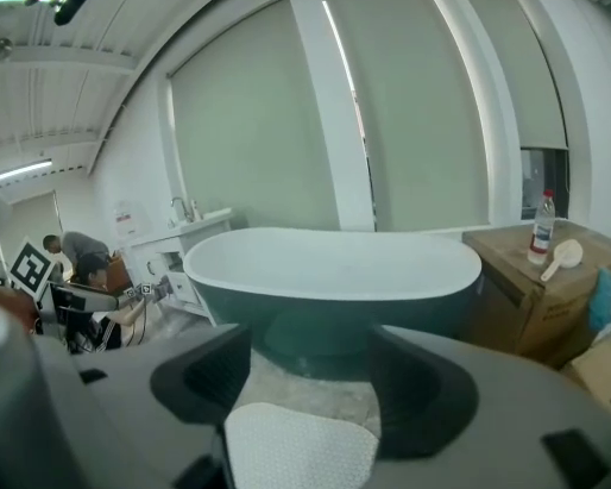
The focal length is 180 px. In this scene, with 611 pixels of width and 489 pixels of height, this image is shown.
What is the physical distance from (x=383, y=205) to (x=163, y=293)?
1.663m

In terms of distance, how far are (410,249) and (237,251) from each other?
3.201 feet

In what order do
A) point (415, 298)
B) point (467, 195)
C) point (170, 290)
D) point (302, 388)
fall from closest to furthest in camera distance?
1. point (415, 298)
2. point (302, 388)
3. point (467, 195)
4. point (170, 290)

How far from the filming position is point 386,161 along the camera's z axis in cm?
100.8

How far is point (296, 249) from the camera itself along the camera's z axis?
1.123m

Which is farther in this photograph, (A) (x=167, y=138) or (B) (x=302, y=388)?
(A) (x=167, y=138)

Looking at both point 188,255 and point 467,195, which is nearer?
point 188,255

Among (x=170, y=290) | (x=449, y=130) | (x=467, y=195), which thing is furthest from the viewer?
(x=170, y=290)

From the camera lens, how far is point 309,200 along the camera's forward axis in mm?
1241

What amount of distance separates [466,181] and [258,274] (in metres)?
1.428

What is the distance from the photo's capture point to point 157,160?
4.827 ft

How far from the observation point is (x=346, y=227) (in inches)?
42.73

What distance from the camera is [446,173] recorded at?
89.9 cm

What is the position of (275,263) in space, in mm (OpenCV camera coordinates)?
(-191, 121, 1120)

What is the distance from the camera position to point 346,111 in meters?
0.865

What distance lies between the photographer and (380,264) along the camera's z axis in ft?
3.016

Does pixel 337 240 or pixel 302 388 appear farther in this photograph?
pixel 337 240

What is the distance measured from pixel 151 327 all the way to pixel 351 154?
2.221 meters

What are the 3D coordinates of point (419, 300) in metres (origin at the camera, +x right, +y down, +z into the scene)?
(0.292, 0.145, 0.410)

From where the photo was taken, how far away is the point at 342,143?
3.060 feet

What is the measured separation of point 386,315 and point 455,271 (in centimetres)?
36.8

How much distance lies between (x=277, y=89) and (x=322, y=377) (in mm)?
1769

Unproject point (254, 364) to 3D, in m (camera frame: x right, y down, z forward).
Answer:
(-0.282, 0.678, 0.890)
